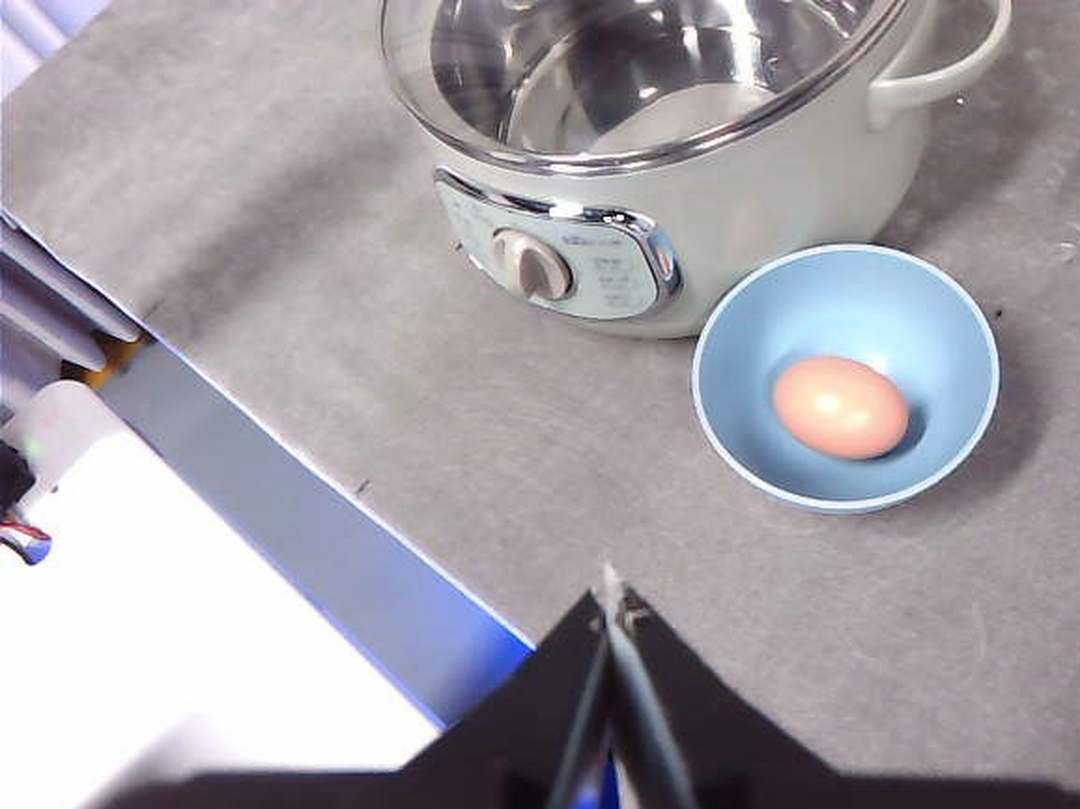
How wide should I open the fingers to get around the egg? Tell me briefly.
In reality, the egg is 2.3 in wide.

Could you estimate how far the steamer is from the camera? Tell me briefly.
The estimated depth of the steamer from the camera is 13.0 in.

What's the camera depth reading for the egg? Tell me briefly.
The camera sees the egg at a depth of 14.0 in.

